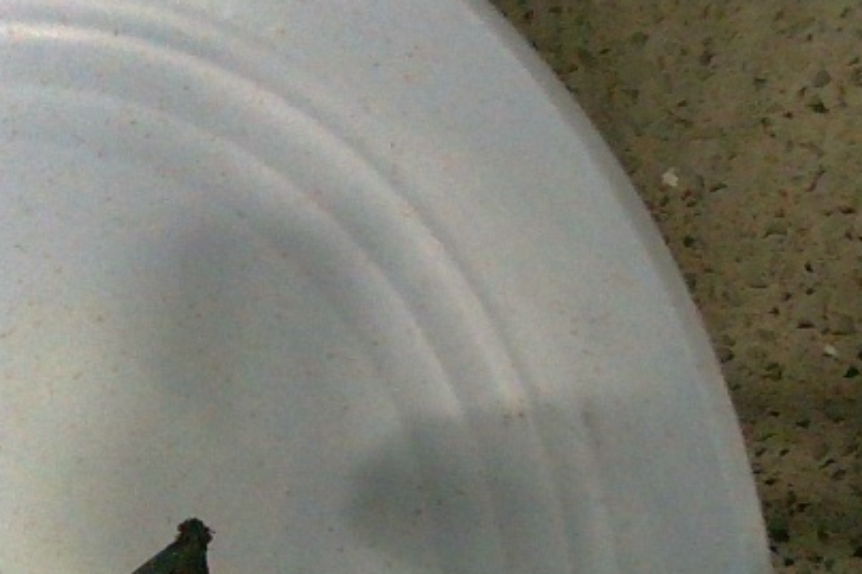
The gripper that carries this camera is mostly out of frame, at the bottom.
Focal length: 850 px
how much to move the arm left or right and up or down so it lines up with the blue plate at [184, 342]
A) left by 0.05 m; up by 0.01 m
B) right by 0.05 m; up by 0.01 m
A) left by 0.05 m; up by 0.01 m

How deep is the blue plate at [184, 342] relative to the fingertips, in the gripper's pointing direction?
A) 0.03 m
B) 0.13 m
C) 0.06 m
A) 0.03 m

